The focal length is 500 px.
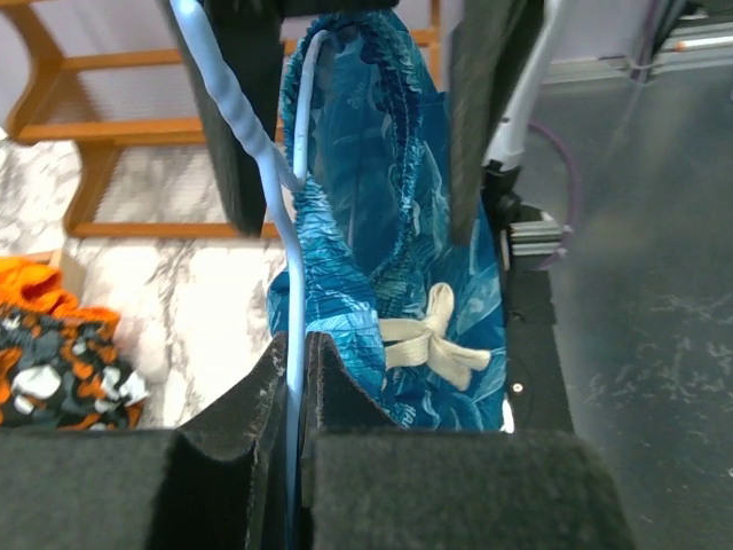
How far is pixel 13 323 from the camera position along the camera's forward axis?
43.7cm

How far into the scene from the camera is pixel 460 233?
0.401 feet

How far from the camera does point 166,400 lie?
53.3 centimetres

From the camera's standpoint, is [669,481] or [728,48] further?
[728,48]

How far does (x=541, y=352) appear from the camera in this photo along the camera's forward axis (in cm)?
52.3

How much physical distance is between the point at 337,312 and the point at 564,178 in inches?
20.30

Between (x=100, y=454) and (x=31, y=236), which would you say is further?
(x=31, y=236)

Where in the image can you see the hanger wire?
[296,252]

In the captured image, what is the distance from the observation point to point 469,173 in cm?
11.5

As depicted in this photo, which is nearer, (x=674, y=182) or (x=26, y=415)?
(x=26, y=415)

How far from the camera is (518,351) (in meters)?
0.526

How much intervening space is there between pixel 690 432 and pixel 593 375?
0.091 meters

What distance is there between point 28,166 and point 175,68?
352 millimetres

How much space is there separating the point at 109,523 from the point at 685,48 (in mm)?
894

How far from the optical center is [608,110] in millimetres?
687

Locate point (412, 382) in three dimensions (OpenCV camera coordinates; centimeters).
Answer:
(2.5, 5.9, 27.7)

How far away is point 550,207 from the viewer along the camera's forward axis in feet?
2.028

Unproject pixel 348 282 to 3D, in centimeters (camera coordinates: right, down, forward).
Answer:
(-0.8, 0.3, 21.4)
